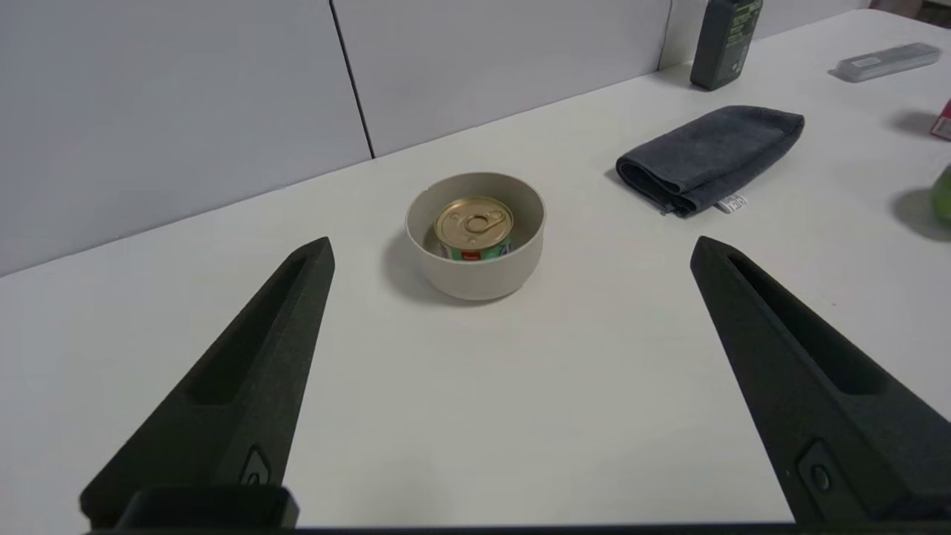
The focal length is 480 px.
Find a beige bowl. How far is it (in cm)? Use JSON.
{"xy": [484, 279], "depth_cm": 37.5}
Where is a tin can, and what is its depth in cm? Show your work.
Location: (473, 221)
Edges: (435, 228), (511, 228)
Apparent size = 511 - 435 = 76 px
Physical size ≈ 6.7 cm
Depth = focal length · physical size / apparent size = 480 · 6.7 / 76 = 42.3 cm
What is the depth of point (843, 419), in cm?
7.0
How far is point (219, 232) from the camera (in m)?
0.509
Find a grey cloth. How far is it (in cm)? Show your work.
Location: (695, 164)
Edges: (640, 192), (802, 116)
Apparent size = √((802 - 640)² + (192 - 116)²) = 179 px
Physical size ≈ 19.0 cm
Depth = focal length · physical size / apparent size = 480 · 19.0 / 179 = 50.9 cm
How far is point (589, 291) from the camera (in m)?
0.406
